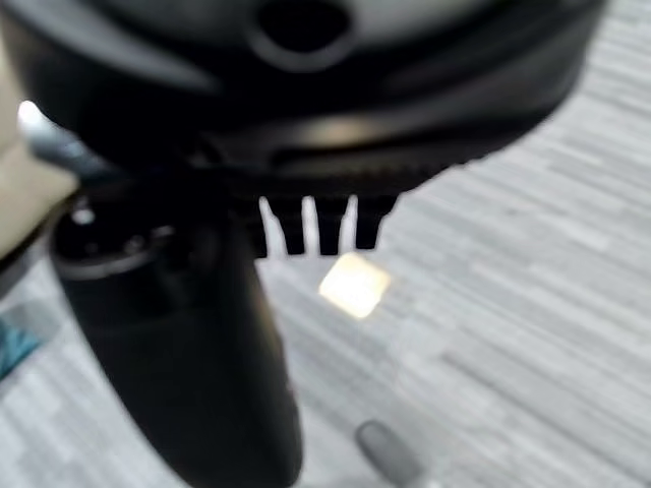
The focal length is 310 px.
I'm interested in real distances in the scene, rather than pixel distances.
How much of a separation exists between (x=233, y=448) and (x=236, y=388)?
0.019 meters

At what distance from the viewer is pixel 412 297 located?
76.9 centimetres

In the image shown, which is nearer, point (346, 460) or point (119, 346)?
point (119, 346)

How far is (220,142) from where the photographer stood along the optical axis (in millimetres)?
50

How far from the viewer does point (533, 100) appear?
49 millimetres

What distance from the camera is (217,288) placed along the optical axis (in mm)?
65

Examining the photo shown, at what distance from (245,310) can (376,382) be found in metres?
0.708

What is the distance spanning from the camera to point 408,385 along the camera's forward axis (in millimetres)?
691

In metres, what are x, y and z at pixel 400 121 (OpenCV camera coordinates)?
(0.012, -0.021, 0.048)

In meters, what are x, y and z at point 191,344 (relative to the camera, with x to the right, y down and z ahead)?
(-0.028, 0.019, 0.065)

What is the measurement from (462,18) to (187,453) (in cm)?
10.3

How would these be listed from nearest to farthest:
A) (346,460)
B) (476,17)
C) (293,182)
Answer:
(476,17)
(293,182)
(346,460)

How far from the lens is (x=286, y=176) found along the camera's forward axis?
0.057m

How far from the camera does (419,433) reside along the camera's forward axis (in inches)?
25.84

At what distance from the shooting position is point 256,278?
0.256 ft

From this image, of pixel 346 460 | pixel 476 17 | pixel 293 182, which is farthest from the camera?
pixel 346 460

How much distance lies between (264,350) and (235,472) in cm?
3.7

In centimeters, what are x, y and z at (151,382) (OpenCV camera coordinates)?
(-3.7, 2.7, 6.6)

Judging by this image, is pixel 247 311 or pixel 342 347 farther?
pixel 342 347

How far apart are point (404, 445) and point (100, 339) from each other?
0.741 m

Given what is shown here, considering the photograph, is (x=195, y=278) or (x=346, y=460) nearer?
(x=195, y=278)

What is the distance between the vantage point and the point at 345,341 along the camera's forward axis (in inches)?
29.64

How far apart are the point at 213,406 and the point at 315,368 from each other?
705 mm
